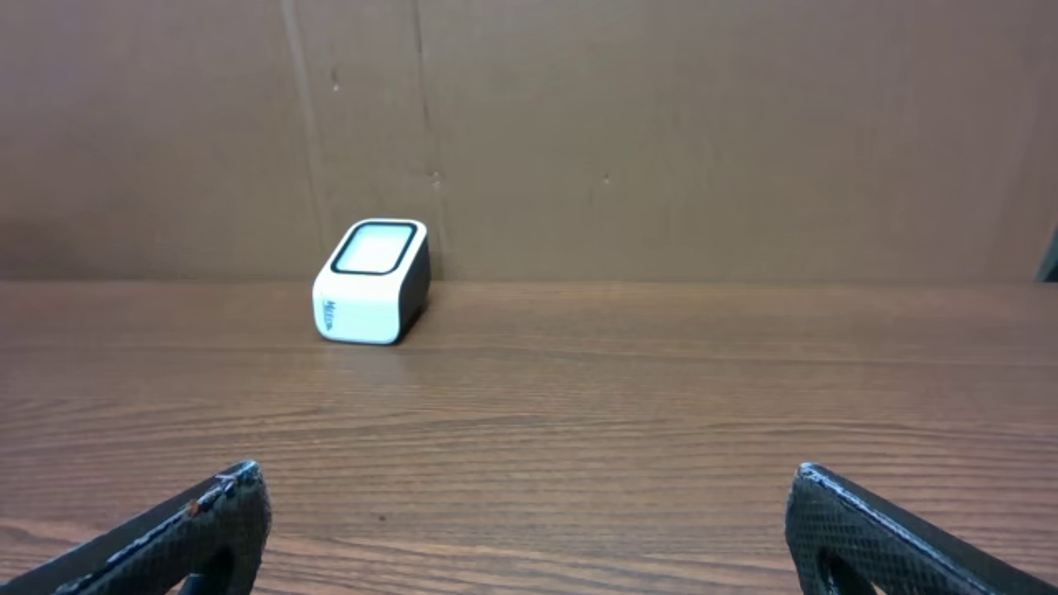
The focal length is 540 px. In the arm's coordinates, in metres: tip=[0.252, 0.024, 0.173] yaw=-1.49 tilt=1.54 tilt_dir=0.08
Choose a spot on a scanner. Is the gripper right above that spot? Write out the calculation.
Scanner: pixel (372, 283)
Going straight down, the gripper lands: below the image
Gap right in the image ≈ -0.152 m
Gap up in the image ≈ 0.387 m
Image right, in the arm's axes = (cos(yaw), sin(yaw)) = (cos(-1.49), sin(-1.49)) = (0.081, -0.997)
Image up, in the arm's axes = (-sin(yaw), cos(yaw)) = (0.997, 0.081)
Move = gap right · image right + gap up · image up = -0.152 · (0.081, -0.997) + 0.387 · (0.997, 0.081) = (0.374, 0.183) m
Target = tip + move = (0.252, 0.024) + (0.374, 0.183) = (0.626, 0.207) m
Distance to move = √(0.374² + 0.183²) = 0.416 m
Lined up (within 0.02 m)? 0.416 ≥ 0.02, so no
